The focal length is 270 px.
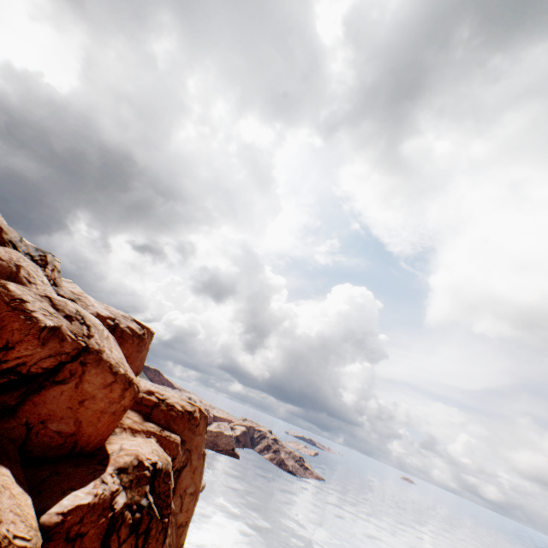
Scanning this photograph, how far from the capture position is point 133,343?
37000mm

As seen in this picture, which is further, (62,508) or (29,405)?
(29,405)

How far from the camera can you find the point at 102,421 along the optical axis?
27.6m

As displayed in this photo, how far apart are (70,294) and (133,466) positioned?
2024 cm

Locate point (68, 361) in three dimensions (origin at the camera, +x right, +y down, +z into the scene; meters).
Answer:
(-19.35, 8.25, 25.75)

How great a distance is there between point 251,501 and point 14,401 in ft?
239

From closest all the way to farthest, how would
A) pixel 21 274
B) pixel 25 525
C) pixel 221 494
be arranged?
pixel 25 525
pixel 21 274
pixel 221 494

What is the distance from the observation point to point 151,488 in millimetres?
27016

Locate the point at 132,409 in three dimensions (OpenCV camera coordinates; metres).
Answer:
(-21.51, 20.60, 41.59)

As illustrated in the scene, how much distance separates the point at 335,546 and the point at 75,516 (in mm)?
73398

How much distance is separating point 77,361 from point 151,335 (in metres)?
16.5

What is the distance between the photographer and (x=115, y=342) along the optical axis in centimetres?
3425

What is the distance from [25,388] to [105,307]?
49.6 ft

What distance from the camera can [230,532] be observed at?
178 feet

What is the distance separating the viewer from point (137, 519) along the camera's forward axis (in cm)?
2353

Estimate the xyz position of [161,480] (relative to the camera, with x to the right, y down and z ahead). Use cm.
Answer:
(-1174, 2156, 2856)

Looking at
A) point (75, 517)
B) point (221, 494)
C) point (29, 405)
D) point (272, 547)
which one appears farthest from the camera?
point (221, 494)

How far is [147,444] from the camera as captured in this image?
31.0 meters

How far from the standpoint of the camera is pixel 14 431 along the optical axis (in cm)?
2309

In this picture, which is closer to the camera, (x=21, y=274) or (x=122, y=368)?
(x=21, y=274)

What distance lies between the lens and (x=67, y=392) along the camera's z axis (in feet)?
84.3

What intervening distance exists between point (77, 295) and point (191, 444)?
102 feet

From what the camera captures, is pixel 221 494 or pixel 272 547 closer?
pixel 272 547
